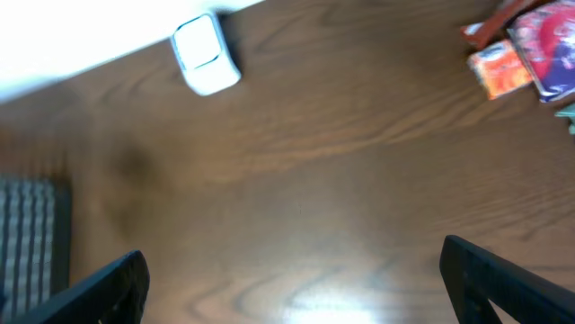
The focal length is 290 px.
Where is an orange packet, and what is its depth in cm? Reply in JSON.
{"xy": [496, 64], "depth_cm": 43.0}
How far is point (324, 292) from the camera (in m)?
0.475
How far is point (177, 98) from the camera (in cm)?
62.2
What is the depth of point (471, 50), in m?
0.471
